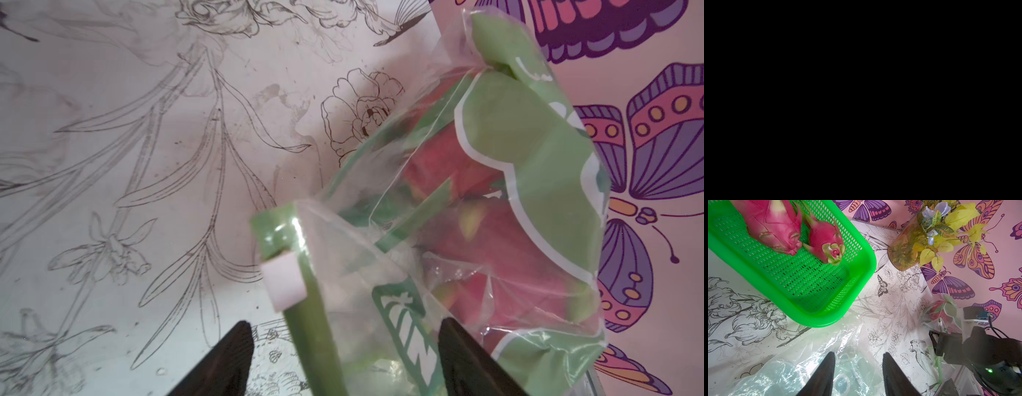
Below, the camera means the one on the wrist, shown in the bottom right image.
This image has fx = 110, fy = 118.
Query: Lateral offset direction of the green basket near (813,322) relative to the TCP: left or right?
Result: Left
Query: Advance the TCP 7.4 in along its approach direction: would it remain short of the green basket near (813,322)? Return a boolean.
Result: False
